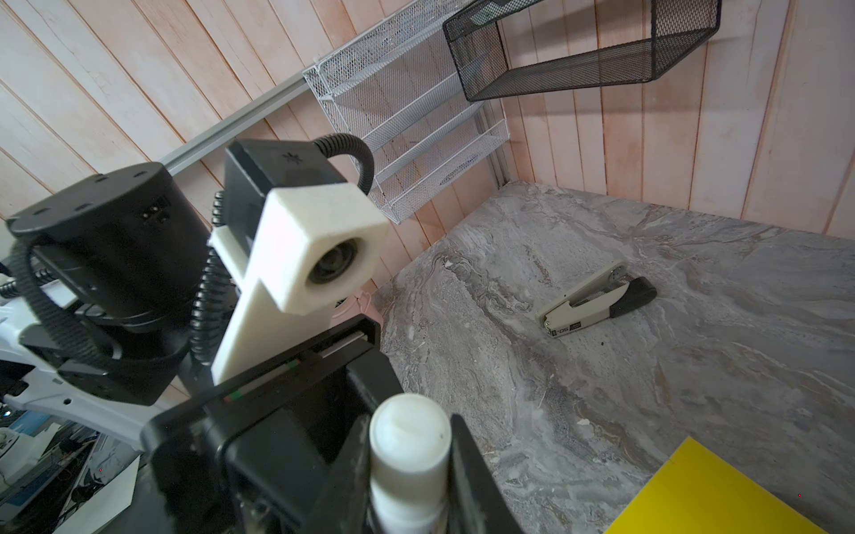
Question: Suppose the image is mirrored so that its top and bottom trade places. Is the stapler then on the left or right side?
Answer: Right

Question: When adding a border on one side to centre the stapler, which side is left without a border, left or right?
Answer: Left

